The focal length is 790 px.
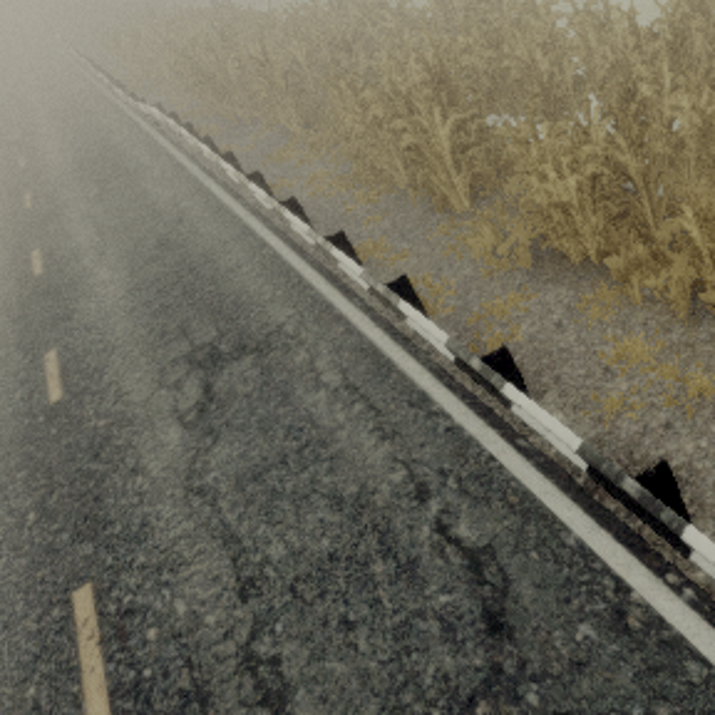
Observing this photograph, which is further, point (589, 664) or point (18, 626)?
point (18, 626)

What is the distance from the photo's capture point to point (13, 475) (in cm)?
1044

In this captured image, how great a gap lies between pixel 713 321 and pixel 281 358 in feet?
16.3

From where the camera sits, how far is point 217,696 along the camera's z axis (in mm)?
6243

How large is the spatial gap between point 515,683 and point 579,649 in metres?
0.46

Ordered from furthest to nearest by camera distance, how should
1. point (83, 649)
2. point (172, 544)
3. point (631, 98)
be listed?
1. point (631, 98)
2. point (172, 544)
3. point (83, 649)

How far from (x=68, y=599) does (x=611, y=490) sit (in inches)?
207

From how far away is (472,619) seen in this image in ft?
18.5

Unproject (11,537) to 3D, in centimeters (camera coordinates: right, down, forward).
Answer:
(-352, 182, 936)

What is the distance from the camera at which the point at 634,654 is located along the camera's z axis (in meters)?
4.88

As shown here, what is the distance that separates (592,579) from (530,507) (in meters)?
0.88

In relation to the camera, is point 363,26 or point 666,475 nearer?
point 666,475

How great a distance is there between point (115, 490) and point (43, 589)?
3.80 feet

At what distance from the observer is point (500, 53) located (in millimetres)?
12350

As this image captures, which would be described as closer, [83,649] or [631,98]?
[83,649]

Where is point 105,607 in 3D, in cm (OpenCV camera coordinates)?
(-209, 212, 766)

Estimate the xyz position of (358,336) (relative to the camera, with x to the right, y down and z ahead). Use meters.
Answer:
(0.09, -0.29, 9.36)

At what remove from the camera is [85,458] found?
391 inches

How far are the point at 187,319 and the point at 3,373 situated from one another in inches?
132

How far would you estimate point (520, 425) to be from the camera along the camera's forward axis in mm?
7112

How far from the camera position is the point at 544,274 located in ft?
28.9

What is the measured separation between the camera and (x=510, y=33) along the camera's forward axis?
39.6ft

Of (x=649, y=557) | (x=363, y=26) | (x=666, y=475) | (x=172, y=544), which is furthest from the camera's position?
(x=363, y=26)
